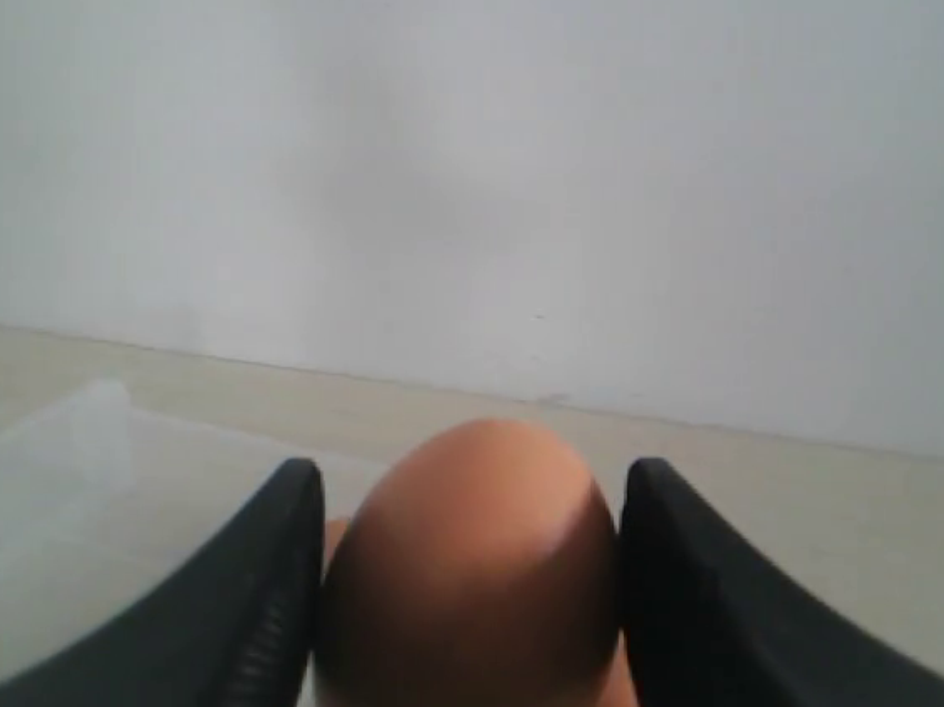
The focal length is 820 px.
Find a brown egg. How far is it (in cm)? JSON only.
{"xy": [471, 596], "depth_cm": 9.5}
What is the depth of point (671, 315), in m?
0.521
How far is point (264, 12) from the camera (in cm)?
55.0
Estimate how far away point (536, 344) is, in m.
0.563
